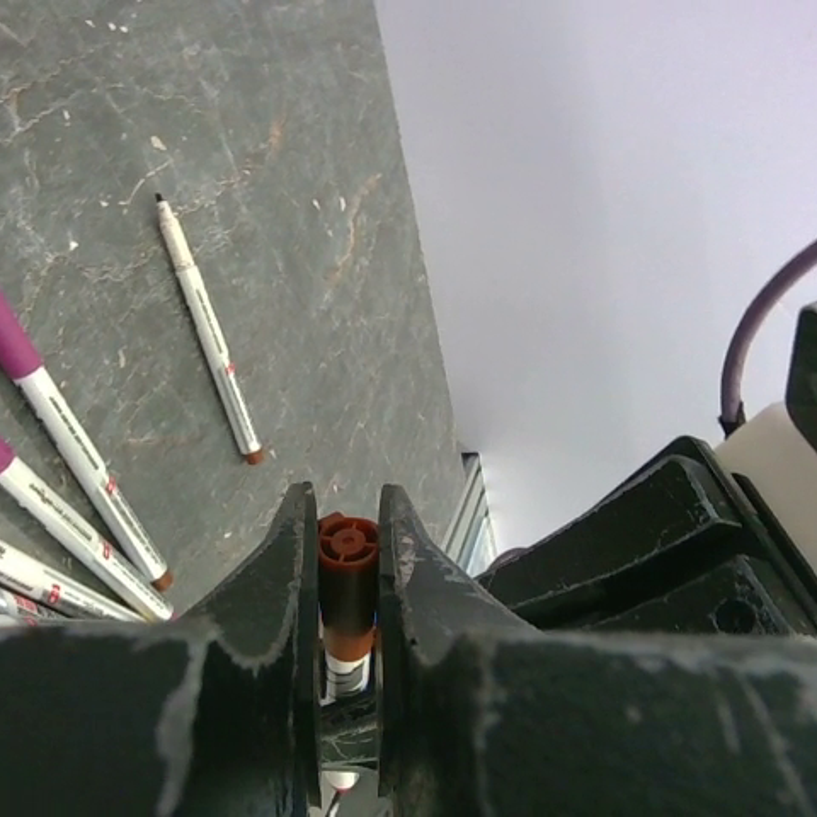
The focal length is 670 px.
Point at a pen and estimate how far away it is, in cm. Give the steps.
Position in the image: (217, 353)
Edge pixels: (159, 194), (256, 463)
Span in pixels = √((256 - 159)² + (463 - 194)²) = 286 px
True span ≈ 13.0 cm
Depth = focal length × true span / span in pixels = 670 × 13.0 / 286 = 30.5 cm
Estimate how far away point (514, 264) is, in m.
0.677
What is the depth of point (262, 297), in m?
0.361
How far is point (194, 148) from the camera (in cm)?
31.4
